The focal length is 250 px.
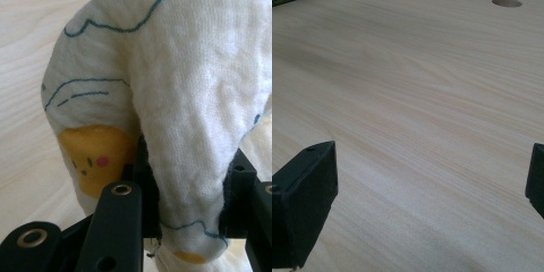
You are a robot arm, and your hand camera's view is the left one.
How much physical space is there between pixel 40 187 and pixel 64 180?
0.86 inches

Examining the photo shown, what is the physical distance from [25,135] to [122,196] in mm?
168

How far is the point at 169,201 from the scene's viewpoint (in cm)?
7.4

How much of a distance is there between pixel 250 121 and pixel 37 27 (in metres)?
0.246

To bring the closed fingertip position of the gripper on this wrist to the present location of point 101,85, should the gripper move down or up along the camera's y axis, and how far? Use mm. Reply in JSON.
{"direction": "up", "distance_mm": 25}

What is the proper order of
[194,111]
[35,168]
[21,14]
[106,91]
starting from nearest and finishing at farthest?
[194,111] → [106,91] → [35,168] → [21,14]

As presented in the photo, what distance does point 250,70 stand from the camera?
2.70 inches

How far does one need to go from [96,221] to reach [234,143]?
43 mm

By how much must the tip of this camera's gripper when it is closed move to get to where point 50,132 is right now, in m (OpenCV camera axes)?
(-0.097, -0.011, 0.116)

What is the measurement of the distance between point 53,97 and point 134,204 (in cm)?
4.9

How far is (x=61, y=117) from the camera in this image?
0.091 metres

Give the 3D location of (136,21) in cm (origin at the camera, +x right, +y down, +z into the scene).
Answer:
(0.0, -3.5, 7.4)

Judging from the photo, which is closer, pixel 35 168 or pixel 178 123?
pixel 178 123

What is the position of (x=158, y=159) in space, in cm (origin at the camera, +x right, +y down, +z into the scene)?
(0.7, 0.7, 7.3)

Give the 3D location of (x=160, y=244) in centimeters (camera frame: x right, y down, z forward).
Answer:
(0.9, 3.8, 8.5)

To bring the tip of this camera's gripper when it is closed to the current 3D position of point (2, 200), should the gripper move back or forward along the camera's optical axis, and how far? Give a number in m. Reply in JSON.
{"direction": "forward", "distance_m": 0.077}

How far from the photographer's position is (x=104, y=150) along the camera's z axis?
9.4 centimetres

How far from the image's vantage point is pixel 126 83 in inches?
3.40

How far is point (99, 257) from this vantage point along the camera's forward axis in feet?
0.165

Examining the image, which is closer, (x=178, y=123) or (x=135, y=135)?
(x=178, y=123)

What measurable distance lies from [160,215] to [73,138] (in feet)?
0.137

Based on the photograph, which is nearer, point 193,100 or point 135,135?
point 193,100

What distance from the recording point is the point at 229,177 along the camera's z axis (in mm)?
73

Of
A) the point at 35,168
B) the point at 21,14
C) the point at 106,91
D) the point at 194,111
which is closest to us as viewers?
the point at 194,111

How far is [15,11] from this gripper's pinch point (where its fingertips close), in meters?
0.224

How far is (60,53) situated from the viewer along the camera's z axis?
8.8cm

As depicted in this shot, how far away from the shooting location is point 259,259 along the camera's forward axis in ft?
0.212
